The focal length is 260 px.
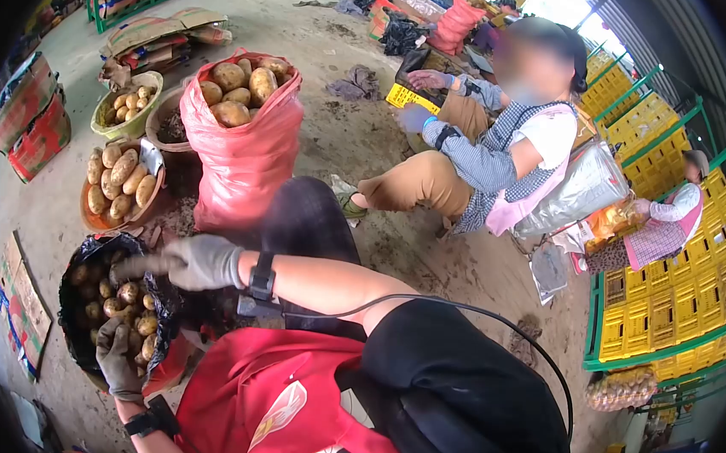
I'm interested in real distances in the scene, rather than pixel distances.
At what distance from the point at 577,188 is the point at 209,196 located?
5.222 feet

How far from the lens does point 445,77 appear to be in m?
0.885

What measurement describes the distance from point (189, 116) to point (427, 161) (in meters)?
0.536

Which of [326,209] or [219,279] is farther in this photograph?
[326,209]

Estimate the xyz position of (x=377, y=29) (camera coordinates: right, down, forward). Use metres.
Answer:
(0.106, -1.549, 1.629)

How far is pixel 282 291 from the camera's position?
1.153 feet

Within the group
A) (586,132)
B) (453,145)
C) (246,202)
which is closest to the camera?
(453,145)

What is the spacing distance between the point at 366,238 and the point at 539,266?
109.4 centimetres

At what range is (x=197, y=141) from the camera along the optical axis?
1.579 feet

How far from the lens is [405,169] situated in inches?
24.00

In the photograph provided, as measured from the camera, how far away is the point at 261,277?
1.113 ft

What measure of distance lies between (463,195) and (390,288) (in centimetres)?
48.7

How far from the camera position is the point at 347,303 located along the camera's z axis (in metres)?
0.355

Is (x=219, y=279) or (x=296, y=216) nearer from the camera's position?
(x=219, y=279)

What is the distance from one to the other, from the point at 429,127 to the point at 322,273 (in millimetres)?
500

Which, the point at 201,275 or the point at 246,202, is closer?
the point at 201,275

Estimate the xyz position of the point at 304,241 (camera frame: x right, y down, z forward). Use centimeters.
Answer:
(-10.4, 2.6, 45.8)

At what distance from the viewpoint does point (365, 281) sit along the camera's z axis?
348mm

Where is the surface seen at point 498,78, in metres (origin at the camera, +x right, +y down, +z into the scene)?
(0.423, -0.470, 0.645)

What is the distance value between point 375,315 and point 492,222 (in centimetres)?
74.0

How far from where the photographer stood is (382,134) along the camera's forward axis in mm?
1267

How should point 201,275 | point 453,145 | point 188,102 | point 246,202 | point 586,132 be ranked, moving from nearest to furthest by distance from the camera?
point 201,275 → point 188,102 → point 453,145 → point 246,202 → point 586,132

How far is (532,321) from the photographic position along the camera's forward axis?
111.6 centimetres
